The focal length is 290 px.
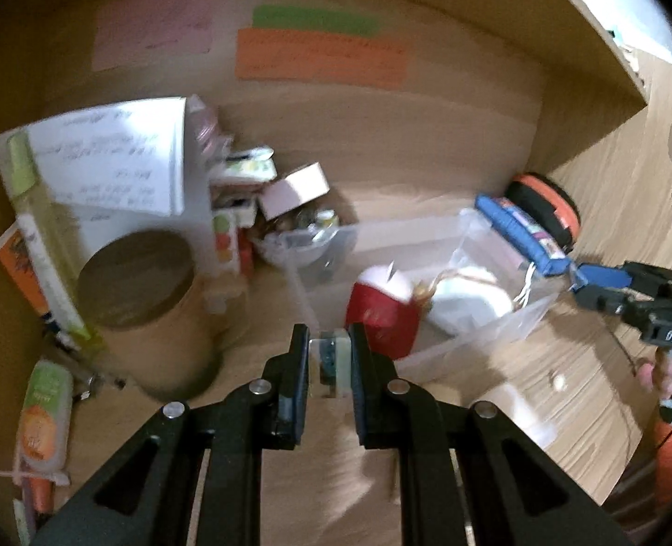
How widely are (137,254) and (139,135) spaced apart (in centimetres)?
7.9

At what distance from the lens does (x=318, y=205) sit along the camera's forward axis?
0.340m

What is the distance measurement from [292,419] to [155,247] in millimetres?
157

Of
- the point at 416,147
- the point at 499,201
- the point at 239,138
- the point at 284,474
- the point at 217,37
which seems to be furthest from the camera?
the point at 499,201

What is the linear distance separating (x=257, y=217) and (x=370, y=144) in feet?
0.587

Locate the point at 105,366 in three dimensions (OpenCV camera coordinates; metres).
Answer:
(-0.219, 0.093, 0.196)

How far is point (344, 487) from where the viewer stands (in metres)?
0.163

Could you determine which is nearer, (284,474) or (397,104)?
(284,474)

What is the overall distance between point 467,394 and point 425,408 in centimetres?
20.5

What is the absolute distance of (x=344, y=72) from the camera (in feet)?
0.898

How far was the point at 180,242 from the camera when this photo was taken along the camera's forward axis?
173mm

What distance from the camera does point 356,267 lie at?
332 millimetres

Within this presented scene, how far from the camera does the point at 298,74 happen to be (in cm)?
26.2

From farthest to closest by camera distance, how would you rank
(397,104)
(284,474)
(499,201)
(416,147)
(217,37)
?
(499,201)
(416,147)
(397,104)
(217,37)
(284,474)

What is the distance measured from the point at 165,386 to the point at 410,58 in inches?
16.97

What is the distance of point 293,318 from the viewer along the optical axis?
283mm

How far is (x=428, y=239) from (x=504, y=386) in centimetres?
20.7

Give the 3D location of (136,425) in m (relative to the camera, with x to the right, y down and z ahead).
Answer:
(-0.162, 0.127, 0.167)

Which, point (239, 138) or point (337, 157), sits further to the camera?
point (337, 157)

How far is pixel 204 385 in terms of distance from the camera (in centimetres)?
20.2

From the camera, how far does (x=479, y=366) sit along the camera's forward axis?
0.256 metres

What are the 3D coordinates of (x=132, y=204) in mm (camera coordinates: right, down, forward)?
(-128, -42, 142)

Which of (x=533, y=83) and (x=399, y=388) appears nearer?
(x=399, y=388)
